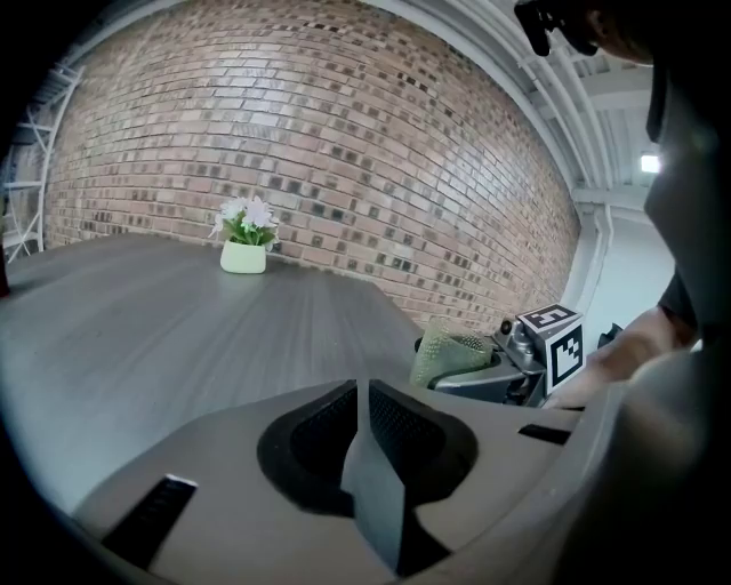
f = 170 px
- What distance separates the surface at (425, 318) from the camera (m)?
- 0.965 m
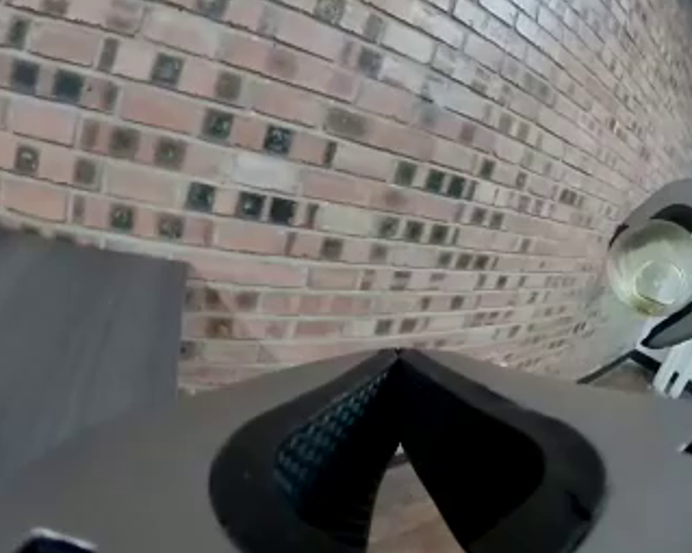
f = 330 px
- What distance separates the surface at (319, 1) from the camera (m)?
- 0.408 m
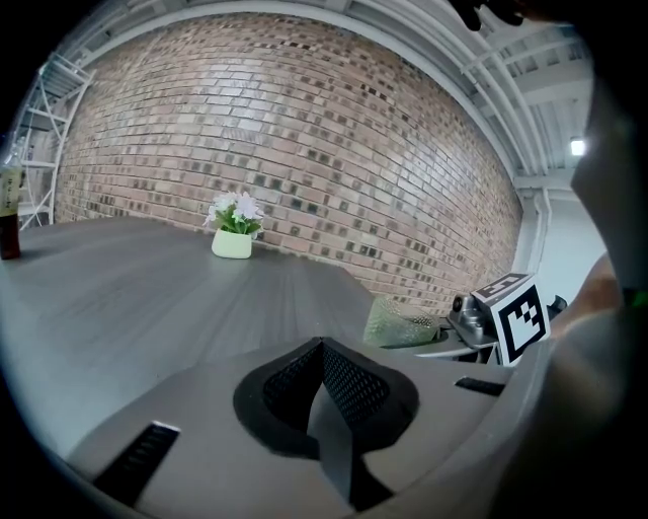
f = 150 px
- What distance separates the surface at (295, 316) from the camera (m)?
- 0.260 m
